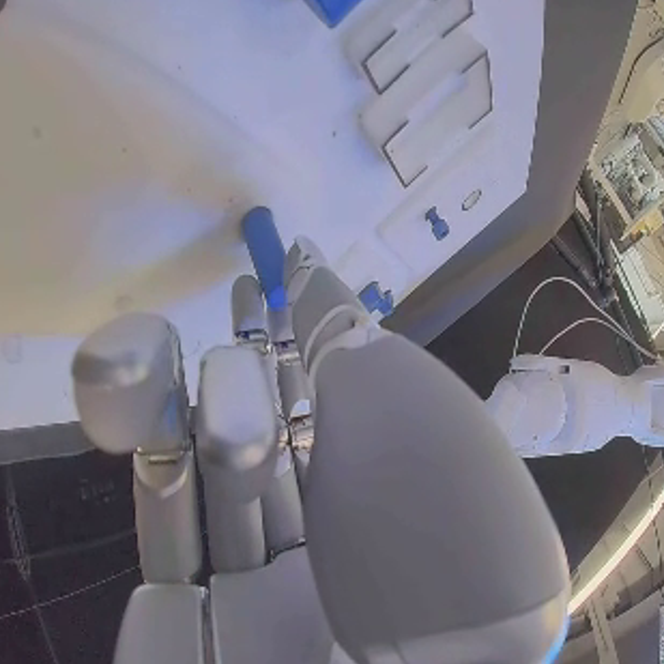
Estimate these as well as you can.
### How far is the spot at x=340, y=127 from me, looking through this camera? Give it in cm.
About 13.7 centimetres

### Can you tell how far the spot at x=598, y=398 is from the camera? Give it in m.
About 0.294 metres

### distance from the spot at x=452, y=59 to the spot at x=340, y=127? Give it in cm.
About 6.2 centimetres

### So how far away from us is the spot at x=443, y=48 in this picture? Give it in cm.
About 10.6 centimetres

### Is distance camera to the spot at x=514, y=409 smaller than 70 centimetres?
Yes

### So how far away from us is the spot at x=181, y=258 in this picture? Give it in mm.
About 149 millimetres

